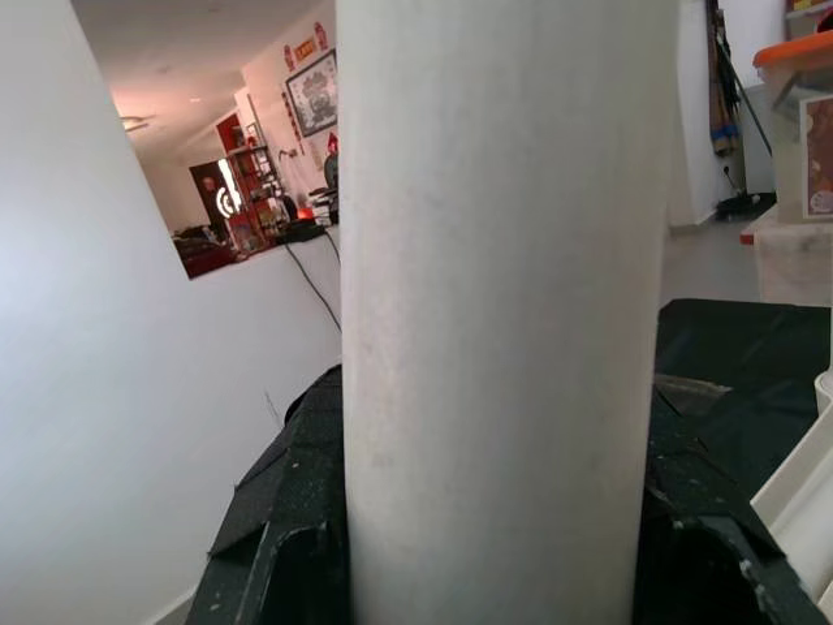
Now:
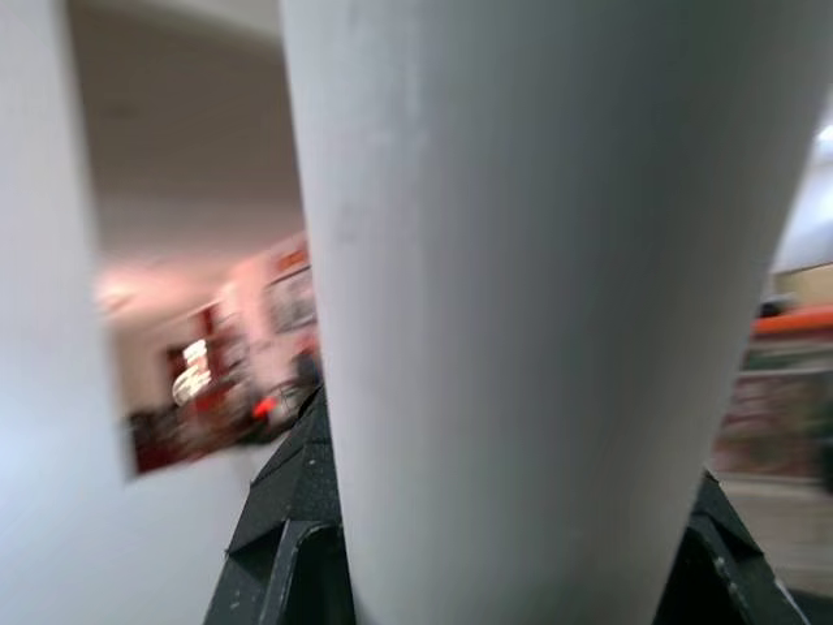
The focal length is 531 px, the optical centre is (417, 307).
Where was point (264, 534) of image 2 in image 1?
on the gripper
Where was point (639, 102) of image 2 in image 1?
out of view
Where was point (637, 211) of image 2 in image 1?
out of view
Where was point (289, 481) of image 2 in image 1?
on the gripper
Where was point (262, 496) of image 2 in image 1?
on the gripper
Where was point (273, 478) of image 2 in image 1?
on the gripper
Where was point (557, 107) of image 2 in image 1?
out of view
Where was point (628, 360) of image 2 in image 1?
out of view
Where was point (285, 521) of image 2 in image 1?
on the gripper
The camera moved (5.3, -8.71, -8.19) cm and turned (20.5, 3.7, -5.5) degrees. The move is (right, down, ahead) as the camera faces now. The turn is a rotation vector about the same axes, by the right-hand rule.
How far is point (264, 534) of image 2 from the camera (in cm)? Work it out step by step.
In image 1: it moves with the camera, so can't triangulate
Depth by eye: about 6.0 cm
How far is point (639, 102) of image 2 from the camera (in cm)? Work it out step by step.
In image 1: out of view, so can't triangulate
Depth by eye: about 4.3 cm
